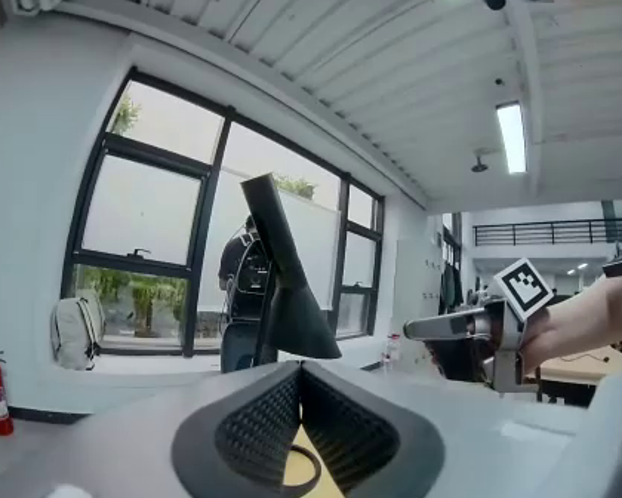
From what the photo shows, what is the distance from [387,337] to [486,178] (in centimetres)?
289.1

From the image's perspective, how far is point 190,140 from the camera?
5.273 feet

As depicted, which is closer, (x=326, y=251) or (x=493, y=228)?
(x=326, y=251)

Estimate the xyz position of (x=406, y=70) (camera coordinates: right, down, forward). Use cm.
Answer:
(83.5, -152.3, 155.6)

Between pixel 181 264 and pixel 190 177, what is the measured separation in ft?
2.313

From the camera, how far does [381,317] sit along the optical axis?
326.3 centimetres

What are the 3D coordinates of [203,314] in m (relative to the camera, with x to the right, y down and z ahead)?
(-0.877, 0.544, 1.676)

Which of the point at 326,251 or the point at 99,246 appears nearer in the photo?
the point at 99,246

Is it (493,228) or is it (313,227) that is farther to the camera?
(493,228)

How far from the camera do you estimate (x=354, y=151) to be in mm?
2606

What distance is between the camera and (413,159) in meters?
2.922

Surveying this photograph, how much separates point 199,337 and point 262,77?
2.245 meters

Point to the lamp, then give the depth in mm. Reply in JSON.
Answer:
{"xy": [279, 297], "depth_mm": 300}

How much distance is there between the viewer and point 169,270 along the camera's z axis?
1471 mm

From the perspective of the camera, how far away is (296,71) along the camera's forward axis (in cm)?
171.0

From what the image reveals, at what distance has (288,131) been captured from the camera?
2.170 meters

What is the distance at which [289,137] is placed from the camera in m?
2.265

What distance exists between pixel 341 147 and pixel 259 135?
36.88 inches
